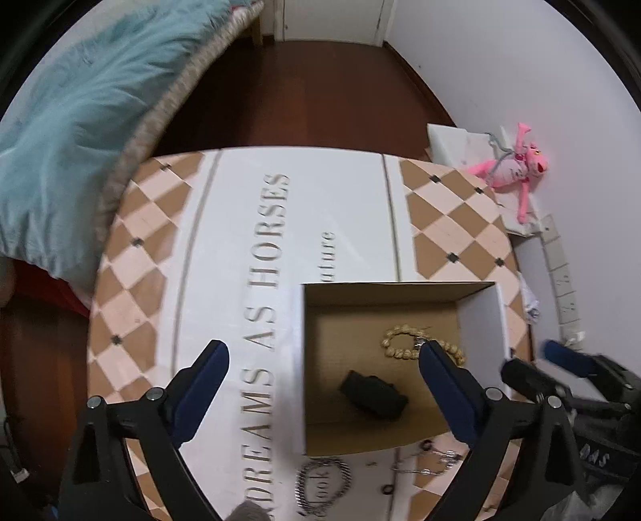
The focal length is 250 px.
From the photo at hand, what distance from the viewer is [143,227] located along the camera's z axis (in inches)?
9.69

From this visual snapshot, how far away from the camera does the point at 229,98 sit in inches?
39.24

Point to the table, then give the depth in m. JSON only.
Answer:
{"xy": [240, 241], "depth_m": 0.251}

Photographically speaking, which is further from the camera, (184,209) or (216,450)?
(184,209)

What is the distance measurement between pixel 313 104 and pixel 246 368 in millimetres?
1216

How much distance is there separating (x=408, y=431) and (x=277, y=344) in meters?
0.14

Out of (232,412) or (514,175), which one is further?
(514,175)

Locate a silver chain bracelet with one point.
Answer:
[325, 485]

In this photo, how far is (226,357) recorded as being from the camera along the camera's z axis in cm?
10.3

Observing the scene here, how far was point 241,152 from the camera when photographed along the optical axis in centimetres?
29.3

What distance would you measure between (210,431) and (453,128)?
1045 millimetres

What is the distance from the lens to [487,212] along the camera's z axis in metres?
0.30

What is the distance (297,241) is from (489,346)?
0.724ft

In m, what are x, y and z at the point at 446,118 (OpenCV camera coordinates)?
(0.665, -0.815, 0.994)

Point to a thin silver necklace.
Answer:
(433,461)

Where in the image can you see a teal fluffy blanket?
(80,120)

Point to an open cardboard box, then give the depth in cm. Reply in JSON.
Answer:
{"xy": [317, 357], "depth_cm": 21.7}

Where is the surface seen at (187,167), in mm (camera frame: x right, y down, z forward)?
(-185, -144, 280)

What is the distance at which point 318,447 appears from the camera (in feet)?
0.46

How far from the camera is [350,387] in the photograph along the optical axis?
0.16 meters

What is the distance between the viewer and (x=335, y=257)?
0.25 meters

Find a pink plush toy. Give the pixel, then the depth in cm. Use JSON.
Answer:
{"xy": [517, 168], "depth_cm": 55.0}

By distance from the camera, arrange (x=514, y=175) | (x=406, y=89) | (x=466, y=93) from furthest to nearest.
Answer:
(x=406, y=89), (x=466, y=93), (x=514, y=175)
